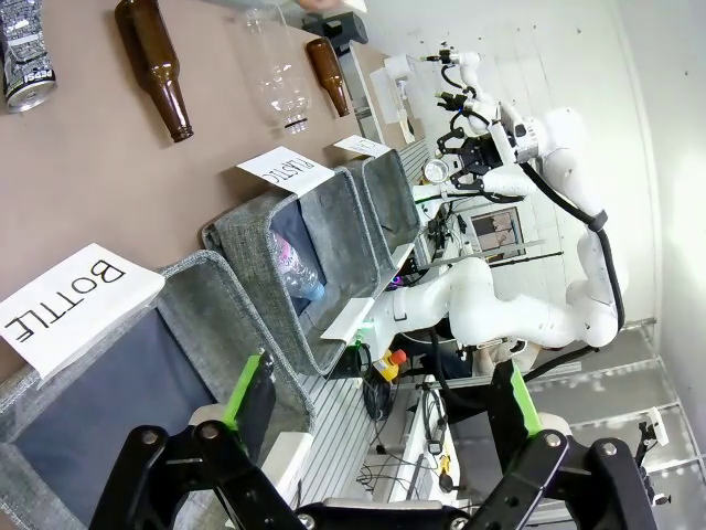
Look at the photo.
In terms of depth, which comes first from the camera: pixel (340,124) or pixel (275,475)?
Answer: Pixel (275,475).
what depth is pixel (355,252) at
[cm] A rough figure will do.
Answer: 71 centimetres.
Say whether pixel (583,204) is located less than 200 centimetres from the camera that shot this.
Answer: Yes.
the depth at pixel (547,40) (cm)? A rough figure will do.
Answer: 257 centimetres.
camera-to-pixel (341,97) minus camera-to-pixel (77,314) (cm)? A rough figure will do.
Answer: 70 centimetres.
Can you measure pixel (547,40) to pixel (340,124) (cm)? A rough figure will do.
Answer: 274 centimetres.
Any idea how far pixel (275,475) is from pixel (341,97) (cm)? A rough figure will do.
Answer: 89 centimetres.
